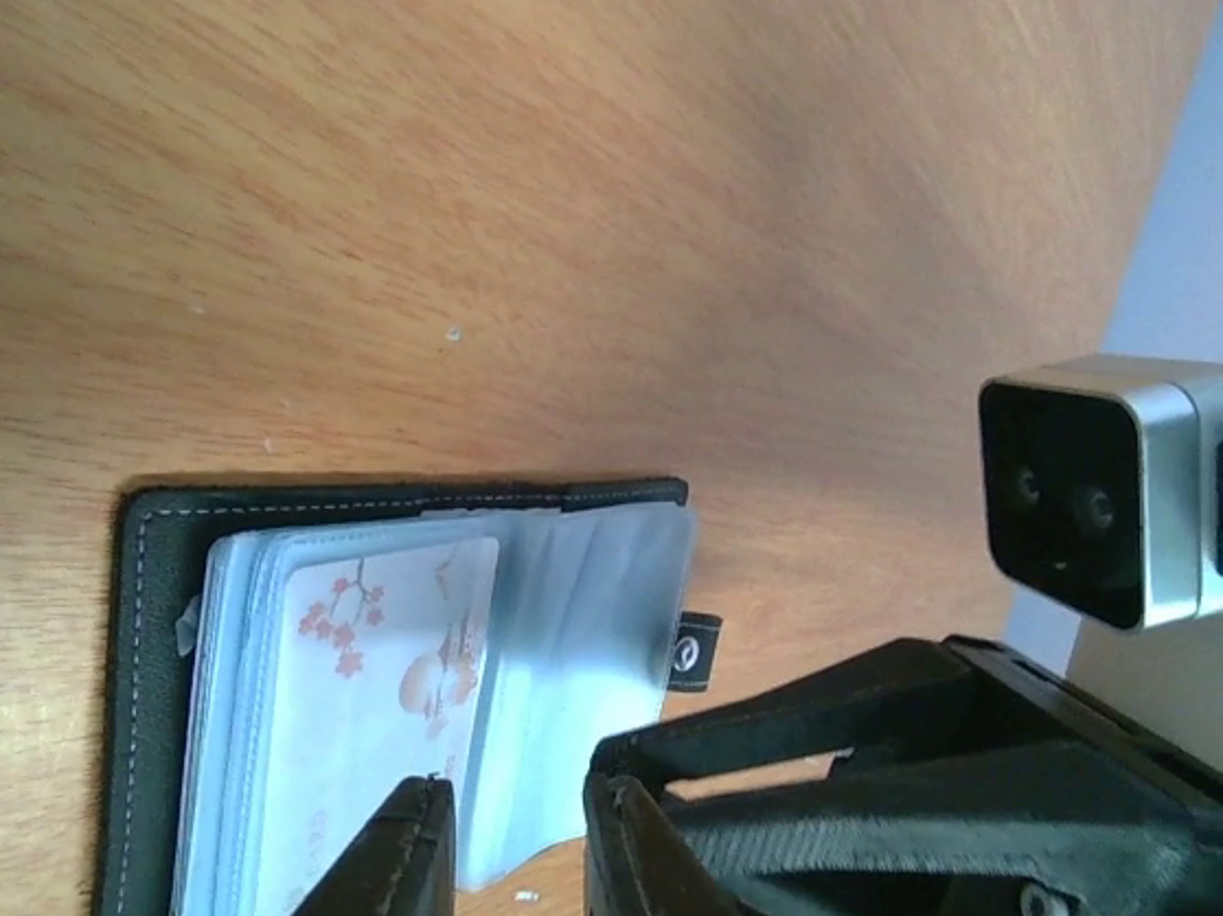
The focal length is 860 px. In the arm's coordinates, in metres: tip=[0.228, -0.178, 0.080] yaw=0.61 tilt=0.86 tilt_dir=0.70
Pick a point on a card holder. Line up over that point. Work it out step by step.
Card holder: pixel (167, 527)
Where the gripper would land: (222, 637)
Error right in the image ≈ -0.002 m
Error up in the image ≈ 0.018 m
Image right, in the arm's axes = (cos(yaw), sin(yaw)) = (cos(0.61), sin(0.61)) = (0.820, 0.573)
Image up, in the arm's axes = (-sin(yaw), cos(yaw)) = (-0.573, 0.820)
Move = error right × image right + error up × image up = -0.002 × (0.820, 0.573) + 0.018 × (-0.573, 0.820) = (-0.012, 0.014) m
New position = tip + move = (0.228, -0.178) + (-0.012, 0.014) = (0.216, -0.164) m
Length of the move = √((-0.012)² + 0.014²) = 0.018 m
Already lined up (within 0.02 m)? 0.018 < 0.02, so yes
